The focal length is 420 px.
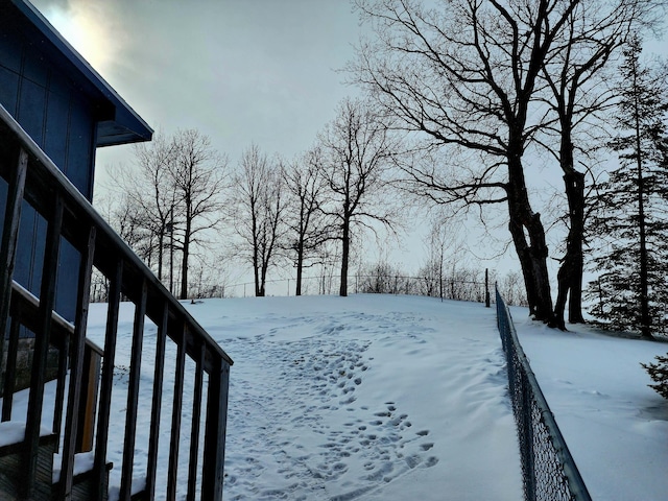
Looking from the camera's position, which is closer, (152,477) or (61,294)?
(152,477)

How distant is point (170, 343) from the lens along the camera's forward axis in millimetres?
9250

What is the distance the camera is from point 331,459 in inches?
185

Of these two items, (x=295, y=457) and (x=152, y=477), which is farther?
(x=295, y=457)

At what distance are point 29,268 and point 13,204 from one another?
490 cm

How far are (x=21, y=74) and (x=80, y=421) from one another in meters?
5.21

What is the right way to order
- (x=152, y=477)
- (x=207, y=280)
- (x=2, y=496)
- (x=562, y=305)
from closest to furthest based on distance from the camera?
(x=2, y=496) < (x=152, y=477) < (x=562, y=305) < (x=207, y=280)

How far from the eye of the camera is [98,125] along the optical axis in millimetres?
7078

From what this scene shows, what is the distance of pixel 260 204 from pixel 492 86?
19.4 meters

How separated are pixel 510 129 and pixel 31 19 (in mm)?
13033

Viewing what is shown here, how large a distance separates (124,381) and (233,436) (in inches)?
83.6

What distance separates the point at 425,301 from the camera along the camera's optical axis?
2116 centimetres

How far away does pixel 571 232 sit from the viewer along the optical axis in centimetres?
1365

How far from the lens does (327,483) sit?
416cm

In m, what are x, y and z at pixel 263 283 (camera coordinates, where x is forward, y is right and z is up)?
(30.23, -5.03, -2.35)

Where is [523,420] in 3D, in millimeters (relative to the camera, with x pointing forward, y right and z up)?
(3408, 1523, -1364)

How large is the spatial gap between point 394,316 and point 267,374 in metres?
6.65

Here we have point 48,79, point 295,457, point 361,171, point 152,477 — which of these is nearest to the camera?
point 152,477

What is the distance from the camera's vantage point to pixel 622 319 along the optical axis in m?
13.8

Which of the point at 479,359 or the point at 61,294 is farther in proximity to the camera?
the point at 479,359

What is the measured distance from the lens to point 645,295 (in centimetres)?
1412

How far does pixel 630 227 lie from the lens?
15.2 m

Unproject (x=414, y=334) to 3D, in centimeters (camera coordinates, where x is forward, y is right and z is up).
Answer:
(1042, 199, -207)
